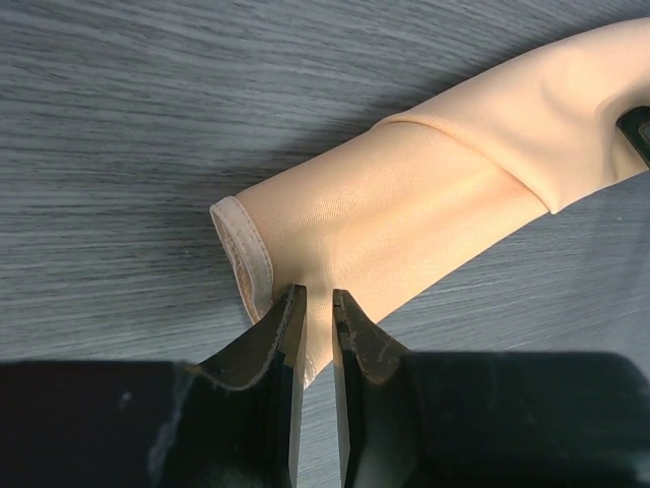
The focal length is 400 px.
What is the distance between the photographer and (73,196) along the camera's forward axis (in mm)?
113

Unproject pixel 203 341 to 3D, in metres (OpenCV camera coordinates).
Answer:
(-0.046, 0.036, 0.149)

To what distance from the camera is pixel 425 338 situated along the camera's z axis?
0.215 metres

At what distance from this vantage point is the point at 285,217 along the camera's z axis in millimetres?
132

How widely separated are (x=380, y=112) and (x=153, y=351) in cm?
12.1

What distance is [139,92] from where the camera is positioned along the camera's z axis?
0.112 m

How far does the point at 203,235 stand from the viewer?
5.33 inches

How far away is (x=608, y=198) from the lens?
25.9 centimetres

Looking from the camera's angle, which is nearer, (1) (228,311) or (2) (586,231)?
(1) (228,311)

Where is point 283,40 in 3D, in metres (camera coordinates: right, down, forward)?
(-0.013, -0.065, 0.126)

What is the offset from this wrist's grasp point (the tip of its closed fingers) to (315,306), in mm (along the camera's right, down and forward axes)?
(-1, 4, 1)

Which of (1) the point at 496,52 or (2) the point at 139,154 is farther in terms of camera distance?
(1) the point at 496,52

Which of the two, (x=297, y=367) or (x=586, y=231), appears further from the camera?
(x=586, y=231)

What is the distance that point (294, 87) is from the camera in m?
0.133

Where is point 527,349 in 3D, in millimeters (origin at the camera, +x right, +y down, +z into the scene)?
(141, 72, 276)

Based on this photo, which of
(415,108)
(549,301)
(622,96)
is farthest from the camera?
(549,301)

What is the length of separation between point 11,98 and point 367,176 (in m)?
0.105

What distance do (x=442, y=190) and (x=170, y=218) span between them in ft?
0.342

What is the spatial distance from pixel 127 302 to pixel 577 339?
12.63 inches

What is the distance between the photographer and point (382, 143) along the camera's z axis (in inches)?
5.79

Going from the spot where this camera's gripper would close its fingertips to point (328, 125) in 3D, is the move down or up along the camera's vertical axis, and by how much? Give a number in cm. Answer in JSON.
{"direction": "up", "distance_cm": 6.2}

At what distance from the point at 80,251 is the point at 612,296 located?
0.361m

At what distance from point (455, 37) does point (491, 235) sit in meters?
0.087

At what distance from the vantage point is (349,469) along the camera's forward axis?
0.076 metres

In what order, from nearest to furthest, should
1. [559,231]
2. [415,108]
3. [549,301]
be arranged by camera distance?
[415,108] < [559,231] < [549,301]

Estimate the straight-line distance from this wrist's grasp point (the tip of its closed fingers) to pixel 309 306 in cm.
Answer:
0.5

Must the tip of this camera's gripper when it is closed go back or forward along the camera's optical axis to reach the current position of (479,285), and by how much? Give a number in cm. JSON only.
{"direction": "forward", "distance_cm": 7.3}
